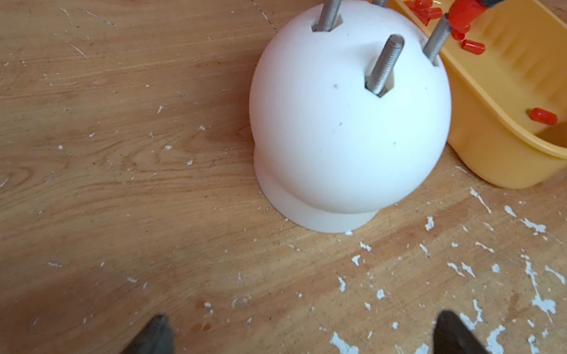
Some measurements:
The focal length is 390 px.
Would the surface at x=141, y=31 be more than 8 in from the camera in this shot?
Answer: Yes.
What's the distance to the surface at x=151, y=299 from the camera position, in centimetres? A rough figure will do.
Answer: 22
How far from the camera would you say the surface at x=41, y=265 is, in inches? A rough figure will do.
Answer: 9
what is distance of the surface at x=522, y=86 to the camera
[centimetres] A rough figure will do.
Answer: 38
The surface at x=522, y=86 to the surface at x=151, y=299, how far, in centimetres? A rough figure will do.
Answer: 38
